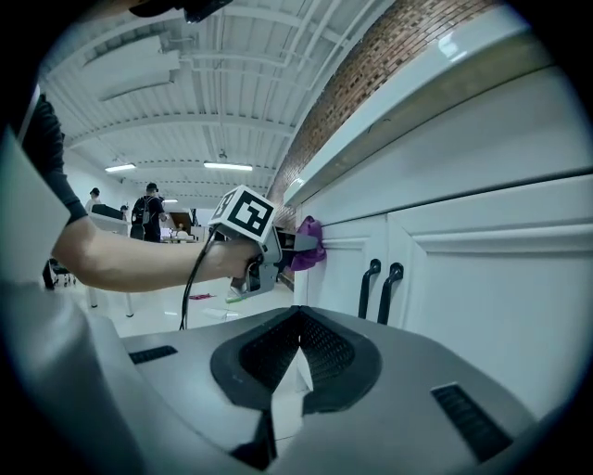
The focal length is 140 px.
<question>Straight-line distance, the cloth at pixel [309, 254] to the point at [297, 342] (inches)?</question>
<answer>7.5 in</answer>
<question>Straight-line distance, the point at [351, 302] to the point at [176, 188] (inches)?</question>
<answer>246.0 in</answer>
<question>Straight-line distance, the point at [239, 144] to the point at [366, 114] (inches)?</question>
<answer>138.8 in</answer>
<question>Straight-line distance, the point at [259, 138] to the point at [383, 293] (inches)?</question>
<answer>133.6 in</answer>
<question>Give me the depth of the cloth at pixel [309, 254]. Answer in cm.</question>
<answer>27.9 cm</answer>
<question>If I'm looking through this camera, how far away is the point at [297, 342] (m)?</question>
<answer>0.097 m</answer>
